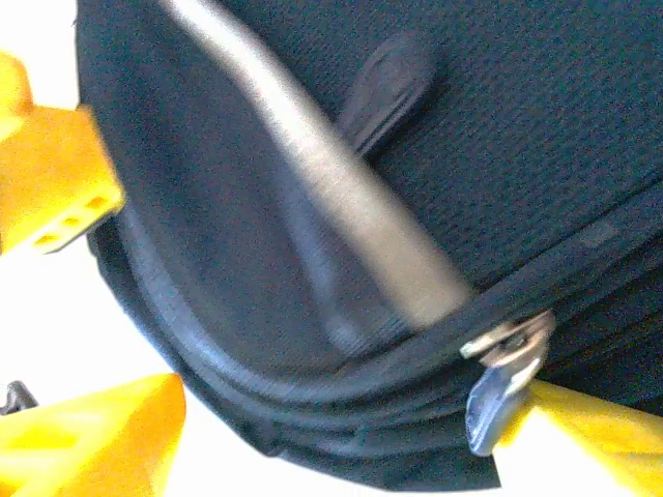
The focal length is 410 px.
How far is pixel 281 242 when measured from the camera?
91 mm

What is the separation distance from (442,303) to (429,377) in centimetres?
1.6

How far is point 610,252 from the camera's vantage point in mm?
61

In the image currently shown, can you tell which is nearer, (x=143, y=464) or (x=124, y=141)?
(x=143, y=464)

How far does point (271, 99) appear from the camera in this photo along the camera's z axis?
94 mm

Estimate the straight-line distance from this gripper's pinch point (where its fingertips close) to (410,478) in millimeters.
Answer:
33

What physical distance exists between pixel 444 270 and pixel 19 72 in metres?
0.098

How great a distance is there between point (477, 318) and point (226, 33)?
92 mm

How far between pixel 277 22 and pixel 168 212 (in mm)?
55

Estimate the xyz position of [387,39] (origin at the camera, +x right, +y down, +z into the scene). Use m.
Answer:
(0.012, -0.043, 0.083)

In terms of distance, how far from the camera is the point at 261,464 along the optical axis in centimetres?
23.4

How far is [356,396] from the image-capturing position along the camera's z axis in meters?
0.079

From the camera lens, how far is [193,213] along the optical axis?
10.4cm

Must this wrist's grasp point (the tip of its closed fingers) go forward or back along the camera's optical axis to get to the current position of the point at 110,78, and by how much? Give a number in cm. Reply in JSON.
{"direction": "forward", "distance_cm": 2.7}

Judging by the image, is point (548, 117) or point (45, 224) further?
point (45, 224)

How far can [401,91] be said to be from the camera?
77 mm

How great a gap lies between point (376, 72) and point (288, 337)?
57mm

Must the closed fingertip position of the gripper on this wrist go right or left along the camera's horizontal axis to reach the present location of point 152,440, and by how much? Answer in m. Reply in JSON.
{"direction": "left", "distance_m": 0.036}

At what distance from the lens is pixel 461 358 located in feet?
0.237

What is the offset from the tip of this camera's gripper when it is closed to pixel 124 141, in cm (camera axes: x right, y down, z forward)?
(-5.9, -6.4, 2.1)

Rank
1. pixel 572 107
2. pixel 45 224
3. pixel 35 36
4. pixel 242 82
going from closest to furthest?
pixel 572 107 → pixel 242 82 → pixel 45 224 → pixel 35 36

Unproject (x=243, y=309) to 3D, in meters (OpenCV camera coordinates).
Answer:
(-0.019, 0.014, 0.093)

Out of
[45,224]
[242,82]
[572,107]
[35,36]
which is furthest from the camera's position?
[35,36]

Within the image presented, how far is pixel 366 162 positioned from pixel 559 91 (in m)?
0.035

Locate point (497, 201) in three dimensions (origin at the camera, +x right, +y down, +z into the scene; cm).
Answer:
(2.9, -0.8, 6.9)

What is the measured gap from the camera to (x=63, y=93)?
36.6 centimetres

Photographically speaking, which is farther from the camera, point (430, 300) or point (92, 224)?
point (92, 224)
